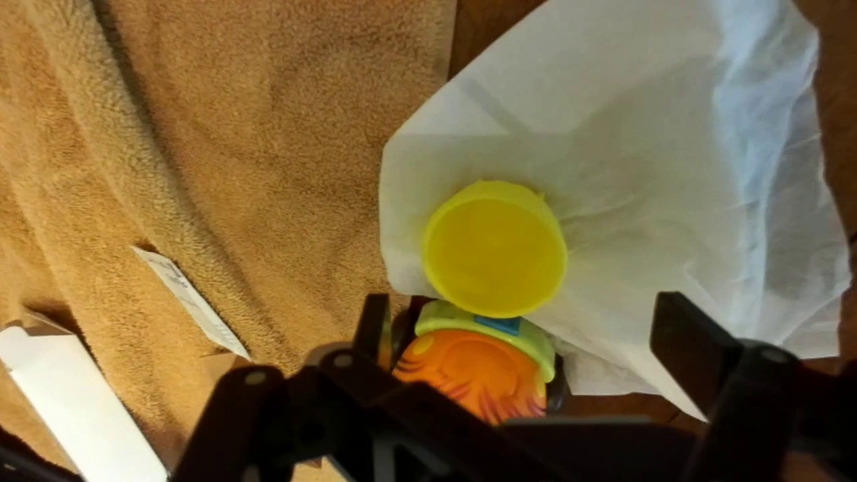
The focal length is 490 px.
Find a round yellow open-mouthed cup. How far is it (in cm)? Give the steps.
Location: (495, 250)
Opposite edges: (457, 193), (530, 312)
Apparent span = sqrt((530 - 457)^2 + (312 - 193)^2) = 140 px
Real span: about 6.0 cm
Distance = focal length * real span / apparent span = 490 * 6.0 / 140 = 21.0 cm
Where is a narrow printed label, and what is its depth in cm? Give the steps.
Location: (194, 301)
Opposite edges: (149, 252), (237, 355)
Apparent span = sqrt((237 - 149)^2 + (355 - 252)^2) = 135 px
Real span: about 8.3 cm
Distance = focal length * real span / apparent span = 490 * 8.3 / 135 = 30.1 cm
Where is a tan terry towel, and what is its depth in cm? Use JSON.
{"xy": [288, 167], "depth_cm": 24.2}
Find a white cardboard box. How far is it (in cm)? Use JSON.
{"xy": [81, 402], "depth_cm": 34.7}
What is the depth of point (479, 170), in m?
0.210
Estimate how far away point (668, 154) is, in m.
0.179
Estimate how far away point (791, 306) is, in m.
0.201
